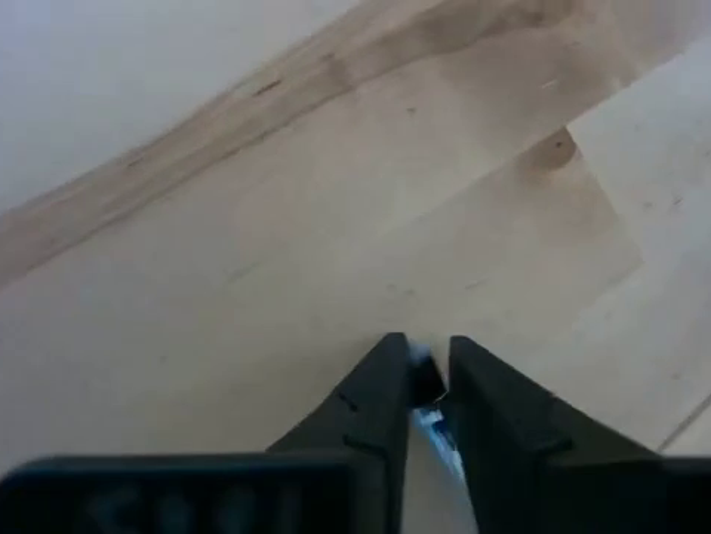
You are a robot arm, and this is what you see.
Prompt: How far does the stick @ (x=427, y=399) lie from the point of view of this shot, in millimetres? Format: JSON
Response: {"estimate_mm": 86}

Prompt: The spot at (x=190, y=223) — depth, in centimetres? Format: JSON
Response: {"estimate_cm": 8.3}

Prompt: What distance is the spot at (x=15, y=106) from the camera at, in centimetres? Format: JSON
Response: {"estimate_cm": 8.1}

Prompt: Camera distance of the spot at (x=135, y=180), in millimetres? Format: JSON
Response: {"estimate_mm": 83}

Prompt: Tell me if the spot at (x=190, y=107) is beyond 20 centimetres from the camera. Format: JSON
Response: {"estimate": false}

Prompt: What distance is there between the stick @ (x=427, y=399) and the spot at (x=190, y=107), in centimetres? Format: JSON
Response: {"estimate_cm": 6.7}

